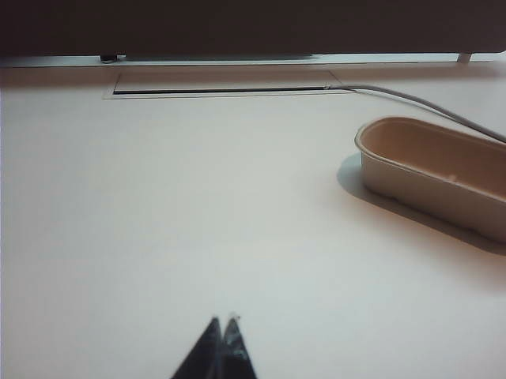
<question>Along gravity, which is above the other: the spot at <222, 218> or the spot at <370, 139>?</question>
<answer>spot at <370, 139></answer>
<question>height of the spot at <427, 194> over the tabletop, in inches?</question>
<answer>1.1</answer>
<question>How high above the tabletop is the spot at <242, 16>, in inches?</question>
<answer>3.5</answer>
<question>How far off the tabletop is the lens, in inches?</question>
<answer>8.4</answer>
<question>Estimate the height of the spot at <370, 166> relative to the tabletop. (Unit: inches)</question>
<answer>1.3</answer>
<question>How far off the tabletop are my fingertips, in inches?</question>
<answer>5.0</answer>
